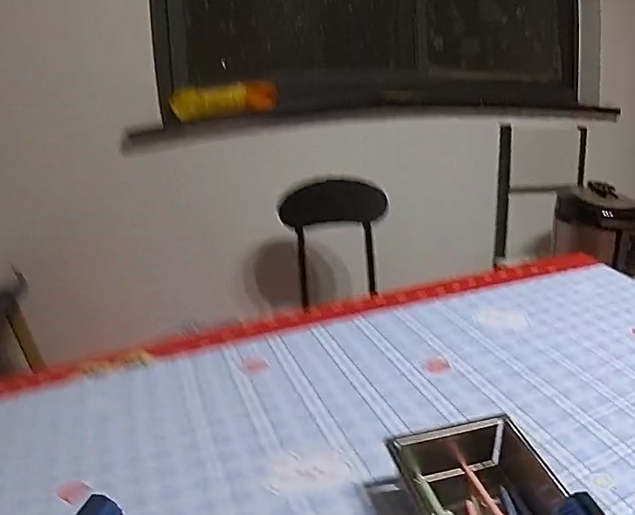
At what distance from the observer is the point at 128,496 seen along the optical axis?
36.5 cm

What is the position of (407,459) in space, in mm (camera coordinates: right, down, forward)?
(61, 135, 340)

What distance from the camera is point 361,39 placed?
1443mm

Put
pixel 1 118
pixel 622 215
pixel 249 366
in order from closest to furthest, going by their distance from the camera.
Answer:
pixel 249 366, pixel 1 118, pixel 622 215

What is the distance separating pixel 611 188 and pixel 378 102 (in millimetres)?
697

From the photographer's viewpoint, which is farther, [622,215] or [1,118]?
[622,215]

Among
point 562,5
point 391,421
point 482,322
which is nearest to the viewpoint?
point 391,421

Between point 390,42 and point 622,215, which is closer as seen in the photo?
point 622,215

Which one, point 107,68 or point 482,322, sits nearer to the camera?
point 482,322

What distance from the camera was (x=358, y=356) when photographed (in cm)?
54.7

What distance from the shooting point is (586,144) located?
167.3 centimetres

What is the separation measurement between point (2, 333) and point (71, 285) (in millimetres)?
212

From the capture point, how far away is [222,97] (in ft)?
4.034

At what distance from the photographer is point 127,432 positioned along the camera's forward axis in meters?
0.444

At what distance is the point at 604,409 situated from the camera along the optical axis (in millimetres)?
423

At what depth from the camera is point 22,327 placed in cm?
109.6

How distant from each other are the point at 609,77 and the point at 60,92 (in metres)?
1.708

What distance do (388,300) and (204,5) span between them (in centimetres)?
99.9

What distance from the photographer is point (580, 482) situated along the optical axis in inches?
13.49

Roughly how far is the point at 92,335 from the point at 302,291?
547mm

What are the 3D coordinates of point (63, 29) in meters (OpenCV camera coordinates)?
(-0.580, -0.550, 1.067)

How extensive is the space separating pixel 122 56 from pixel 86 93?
0.387 feet

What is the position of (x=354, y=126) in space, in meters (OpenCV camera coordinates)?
(0.094, -0.345, 1.380)
